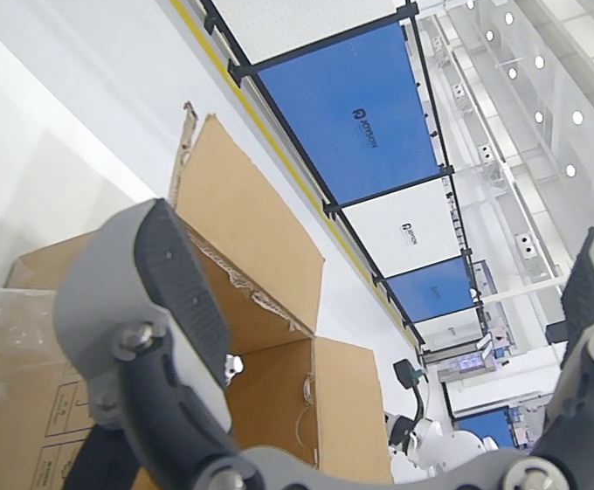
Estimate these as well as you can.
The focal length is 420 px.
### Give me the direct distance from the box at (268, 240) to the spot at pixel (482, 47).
Around 787.5 cm, point to point.

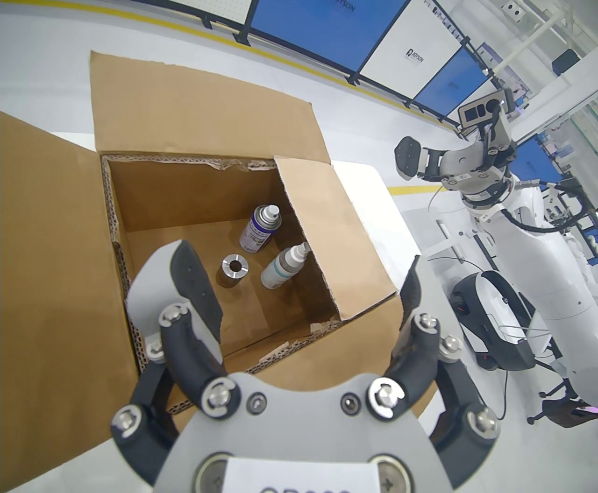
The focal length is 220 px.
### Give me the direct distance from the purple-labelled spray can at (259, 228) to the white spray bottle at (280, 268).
Around 6.8 cm, point to point.

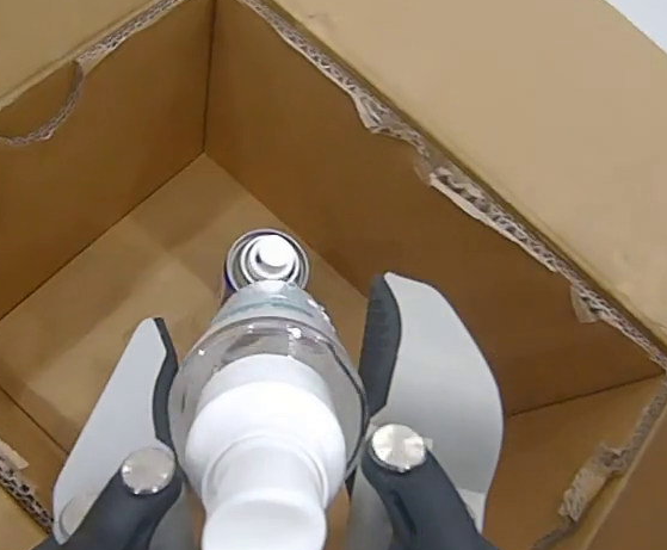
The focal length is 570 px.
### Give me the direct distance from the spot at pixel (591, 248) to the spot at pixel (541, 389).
Around 10.8 cm, point to point.

